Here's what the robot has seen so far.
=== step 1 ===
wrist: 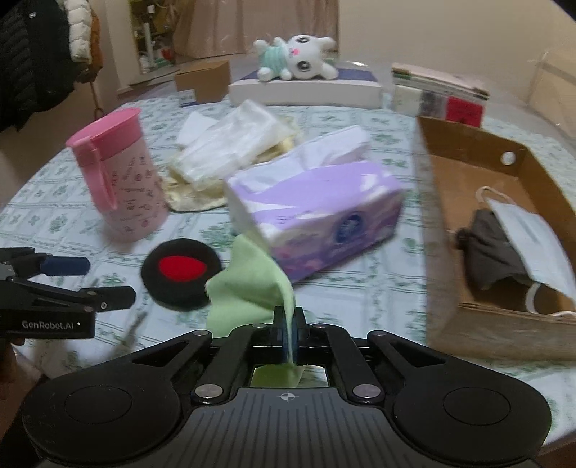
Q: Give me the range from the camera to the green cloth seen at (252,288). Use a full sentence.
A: The depth of the green cloth seen at (252,288) is 14.4 centimeters.
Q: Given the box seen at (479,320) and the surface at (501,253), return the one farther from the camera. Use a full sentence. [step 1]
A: Of the box seen at (479,320) and the surface at (501,253), the one sitting further away is the surface at (501,253).
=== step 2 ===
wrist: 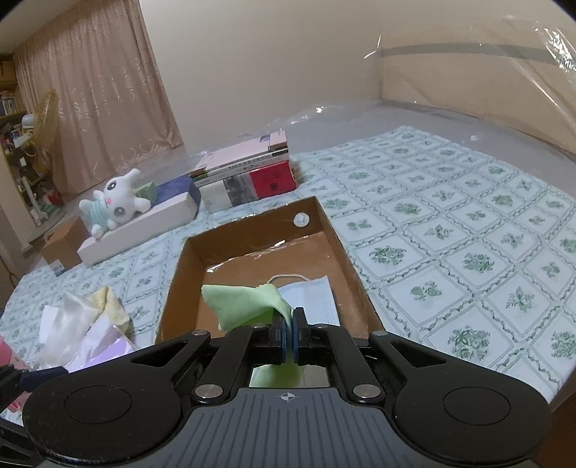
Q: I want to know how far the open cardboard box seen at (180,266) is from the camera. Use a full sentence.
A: The estimated depth of the open cardboard box seen at (180,266) from the camera is 35.6 centimeters.
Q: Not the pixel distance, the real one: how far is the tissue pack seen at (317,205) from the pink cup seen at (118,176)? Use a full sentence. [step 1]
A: The pink cup seen at (118,176) lies at a distance from the tissue pack seen at (317,205) of about 20.1 centimeters.
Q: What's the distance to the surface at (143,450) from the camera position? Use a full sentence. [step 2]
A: From where the picture was taken, the surface at (143,450) is about 3.4 centimeters away.
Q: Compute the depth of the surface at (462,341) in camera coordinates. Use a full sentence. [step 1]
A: Along the camera's viewing axis, the surface at (462,341) is 14.9 centimeters out.
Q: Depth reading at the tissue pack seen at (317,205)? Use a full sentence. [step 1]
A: The camera is separated from the tissue pack seen at (317,205) by 19.0 centimeters.
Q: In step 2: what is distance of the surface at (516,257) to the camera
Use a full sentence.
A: The camera sees the surface at (516,257) at a depth of 28.6 centimeters.
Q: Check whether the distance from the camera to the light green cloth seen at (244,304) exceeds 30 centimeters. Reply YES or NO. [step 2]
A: NO
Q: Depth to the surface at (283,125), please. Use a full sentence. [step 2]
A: From where the picture was taken, the surface at (283,125) is about 128.7 centimeters away.
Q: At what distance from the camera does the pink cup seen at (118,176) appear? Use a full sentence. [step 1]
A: From where the picture was taken, the pink cup seen at (118,176) is about 22.8 centimeters away.
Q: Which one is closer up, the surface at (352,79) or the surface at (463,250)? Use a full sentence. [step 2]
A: Out of the surface at (352,79) and the surface at (463,250), closest to the camera is the surface at (463,250).
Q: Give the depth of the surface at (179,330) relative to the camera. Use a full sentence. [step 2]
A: Measured from the camera, the surface at (179,330) is 29.3 centimeters away.
